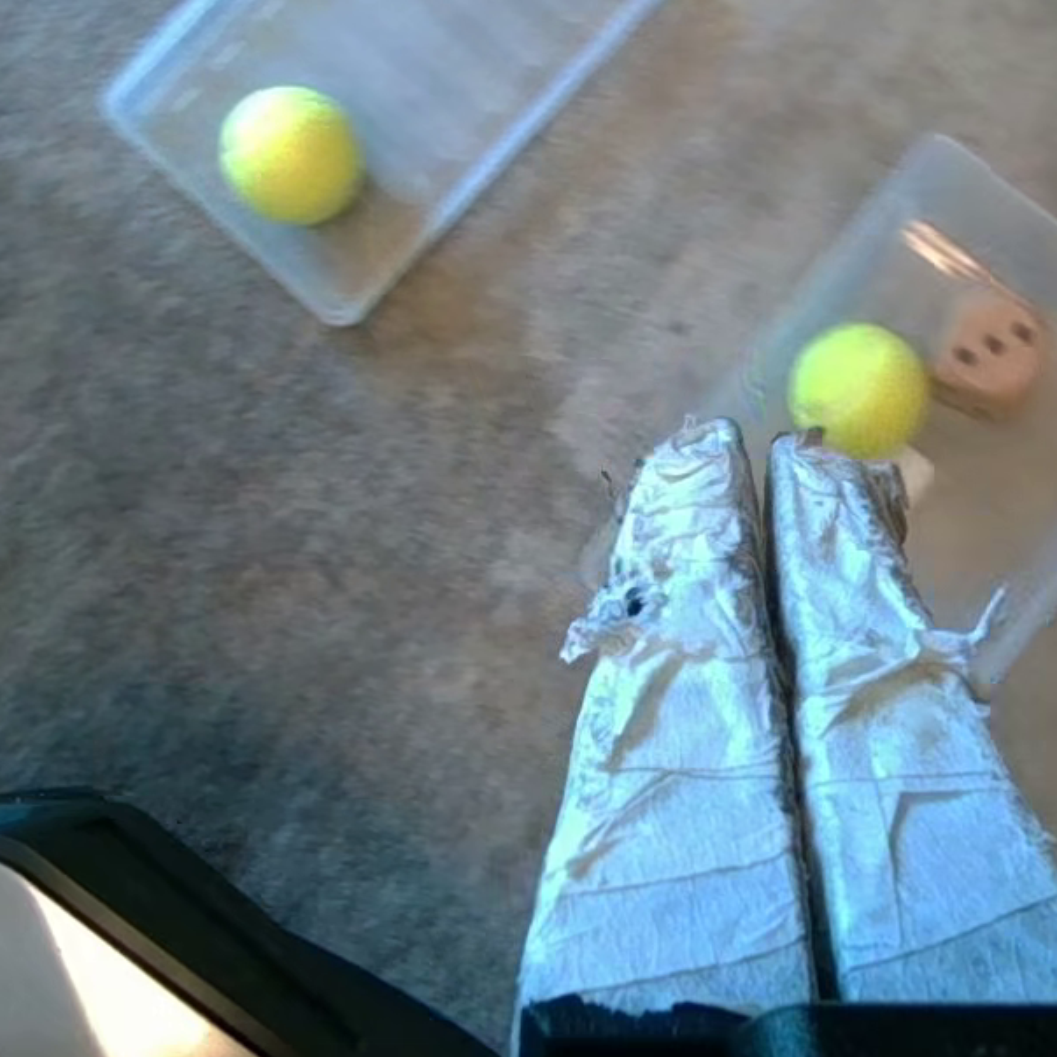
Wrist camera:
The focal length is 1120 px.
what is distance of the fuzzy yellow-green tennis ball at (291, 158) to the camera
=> The depth is 53.5 cm.
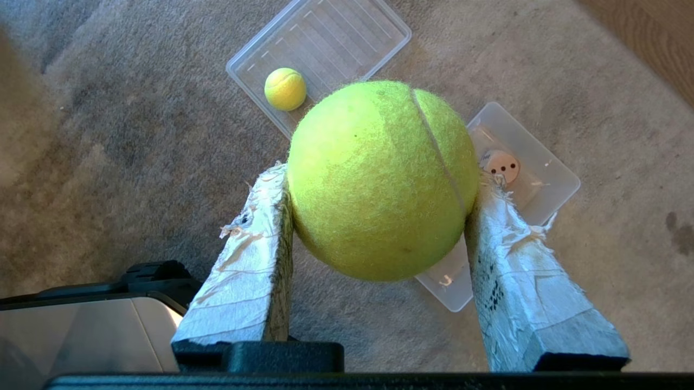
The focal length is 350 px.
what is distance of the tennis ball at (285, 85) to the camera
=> The depth is 52.4 cm.
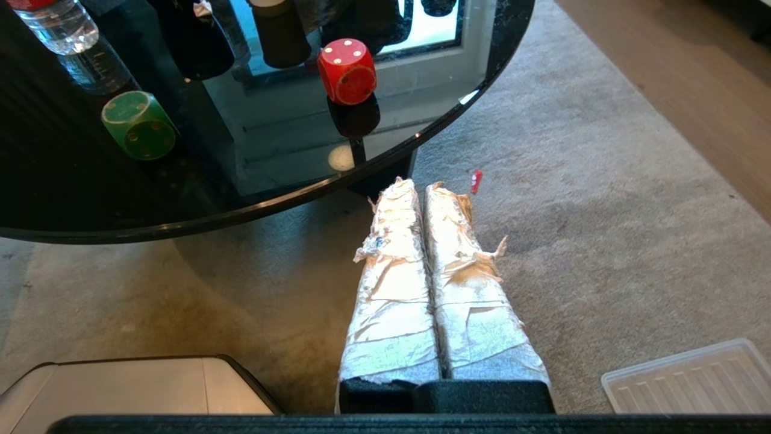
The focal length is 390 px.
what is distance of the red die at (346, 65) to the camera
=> The depth is 36.0 cm.
